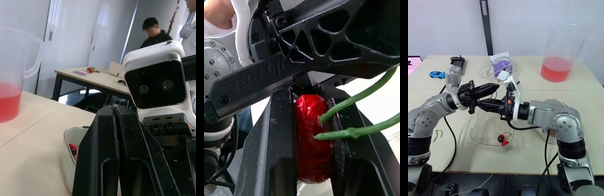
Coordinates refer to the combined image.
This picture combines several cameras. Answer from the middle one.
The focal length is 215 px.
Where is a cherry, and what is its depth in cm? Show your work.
Position in the image: (312, 137)
Edges: (312, 94), (315, 182)
Size in pixels = √((315 - 312)² + (182 - 94)²) = 88 px
True size ≈ 2.8 cm
Depth = focal length · true size / size in pixels = 215 · 2.8 / 88 = 6.8 cm
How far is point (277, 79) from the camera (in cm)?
10.1
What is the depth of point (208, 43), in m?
0.205
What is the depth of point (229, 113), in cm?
10.2
